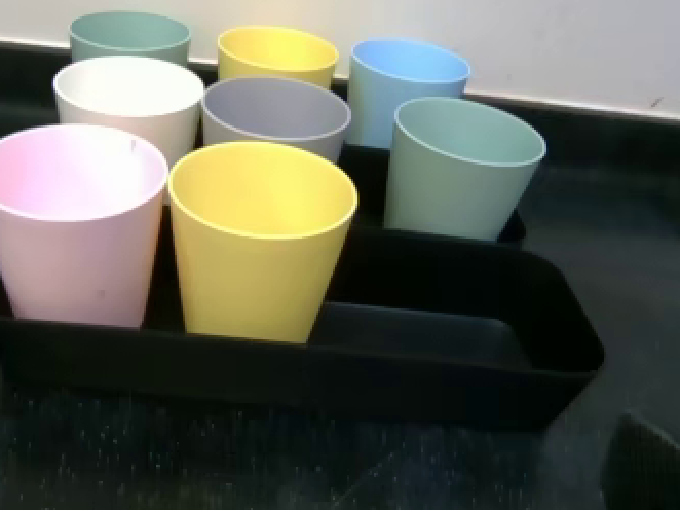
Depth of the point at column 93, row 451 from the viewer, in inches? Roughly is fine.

10 inches.

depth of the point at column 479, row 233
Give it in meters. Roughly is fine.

0.34 meters.

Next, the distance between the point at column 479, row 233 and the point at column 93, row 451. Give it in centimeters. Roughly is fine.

21 centimeters.

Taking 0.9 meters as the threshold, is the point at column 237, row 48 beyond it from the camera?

No.

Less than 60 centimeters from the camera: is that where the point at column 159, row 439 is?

Yes.

